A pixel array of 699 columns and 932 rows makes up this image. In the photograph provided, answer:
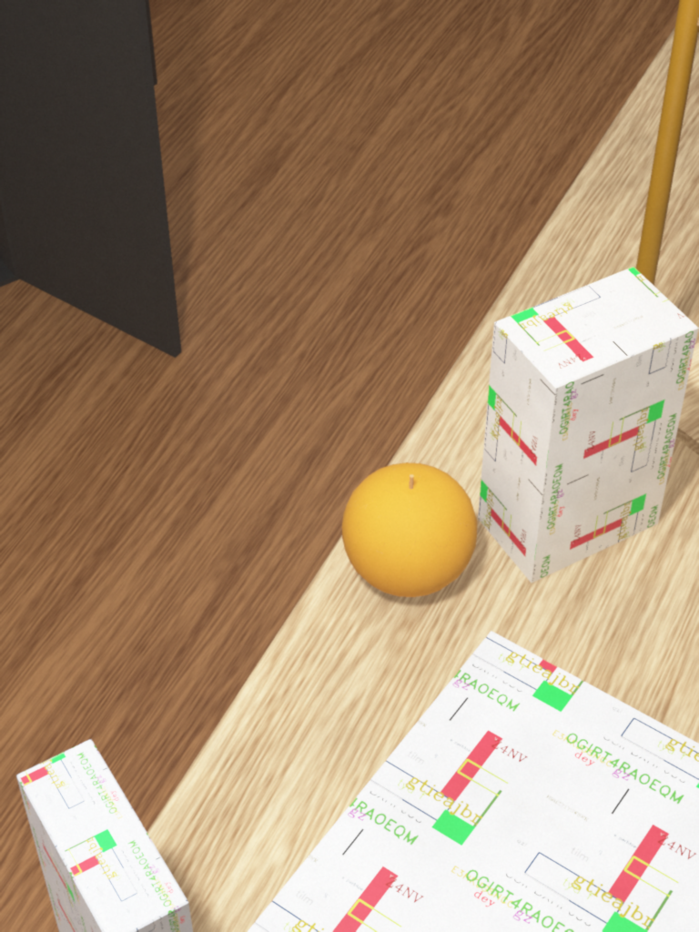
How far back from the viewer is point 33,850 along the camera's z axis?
1.751m

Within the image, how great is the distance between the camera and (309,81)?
8.920ft

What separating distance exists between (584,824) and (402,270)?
1562 millimetres

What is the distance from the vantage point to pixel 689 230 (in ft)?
4.125

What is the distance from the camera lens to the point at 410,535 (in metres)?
0.963

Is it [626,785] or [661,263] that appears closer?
[626,785]

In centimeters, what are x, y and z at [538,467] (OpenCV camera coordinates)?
(10.9, 0.1, 95.4)

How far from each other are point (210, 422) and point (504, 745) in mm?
1289

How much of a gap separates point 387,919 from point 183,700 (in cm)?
103.5

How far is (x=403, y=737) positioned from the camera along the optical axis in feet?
3.105

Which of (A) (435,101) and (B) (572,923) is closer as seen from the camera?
(B) (572,923)

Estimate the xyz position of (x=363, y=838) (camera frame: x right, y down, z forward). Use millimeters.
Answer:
(8, 204, 902)

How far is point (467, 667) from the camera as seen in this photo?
3.214ft

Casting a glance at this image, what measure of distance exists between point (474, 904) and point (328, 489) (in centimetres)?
124.8

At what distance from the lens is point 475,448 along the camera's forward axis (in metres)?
1.102

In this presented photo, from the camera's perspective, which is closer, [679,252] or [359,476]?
[679,252]

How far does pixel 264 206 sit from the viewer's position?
8.186 ft
